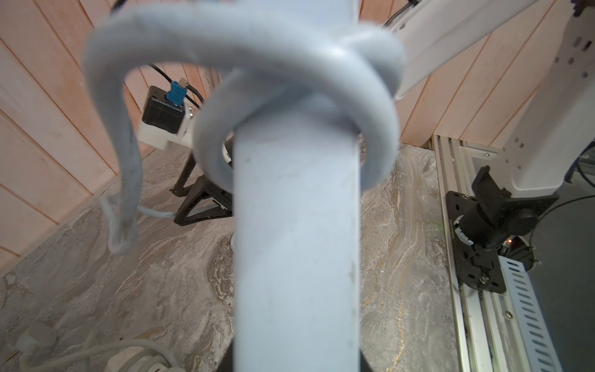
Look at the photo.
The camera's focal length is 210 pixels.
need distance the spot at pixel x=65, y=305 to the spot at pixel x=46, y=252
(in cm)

12 cm.

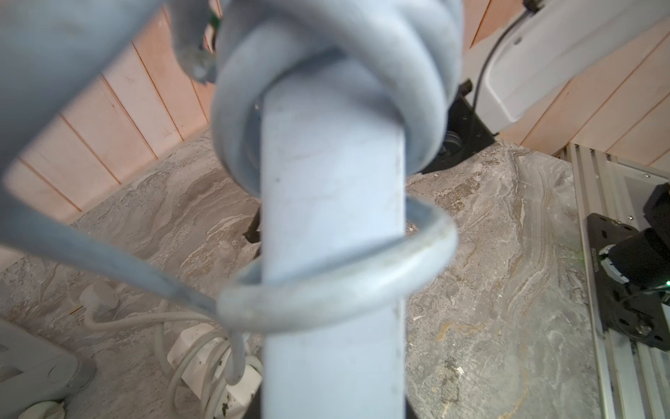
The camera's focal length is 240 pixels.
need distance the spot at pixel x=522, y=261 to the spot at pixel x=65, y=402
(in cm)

58 cm.

